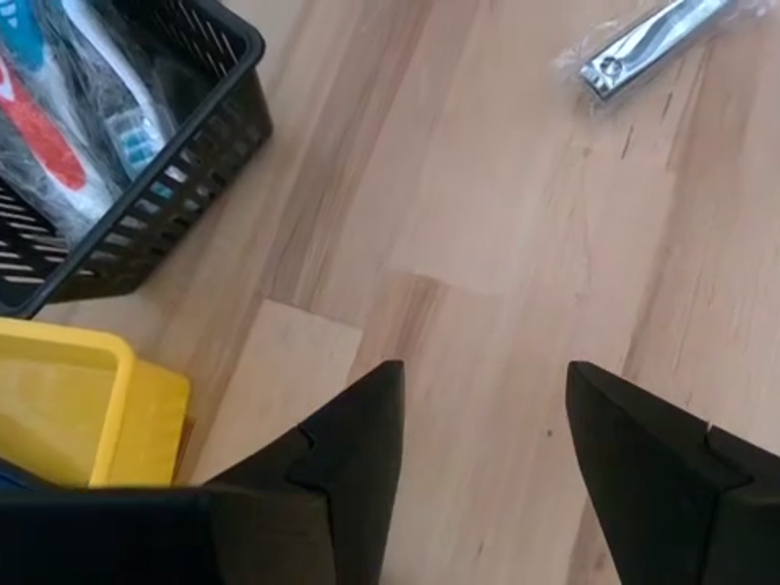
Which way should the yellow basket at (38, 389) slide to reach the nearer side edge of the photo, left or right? Left
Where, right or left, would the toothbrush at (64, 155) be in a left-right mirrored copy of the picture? Right
